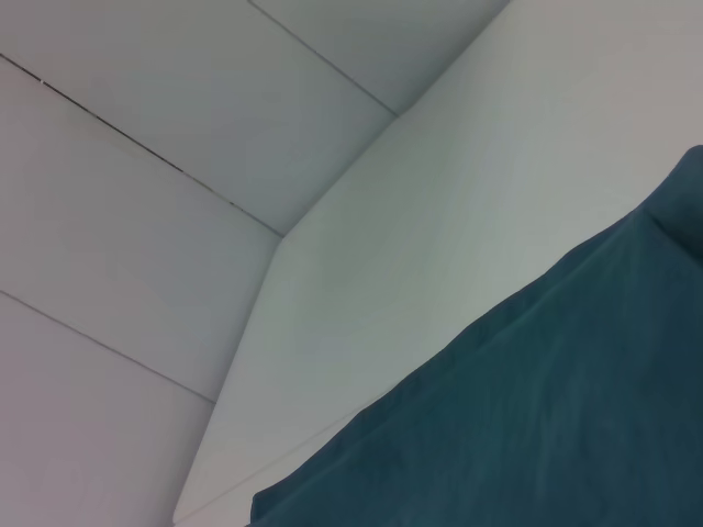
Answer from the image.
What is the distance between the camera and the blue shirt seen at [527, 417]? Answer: About 15.9 in from the camera.
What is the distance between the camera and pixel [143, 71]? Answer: About 41.9 in from the camera.
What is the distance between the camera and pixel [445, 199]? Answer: About 28.1 in from the camera.
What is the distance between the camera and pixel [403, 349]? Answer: About 23.7 in from the camera.
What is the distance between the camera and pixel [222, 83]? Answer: About 41.8 in from the camera.
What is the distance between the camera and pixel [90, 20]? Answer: About 39.8 in from the camera.
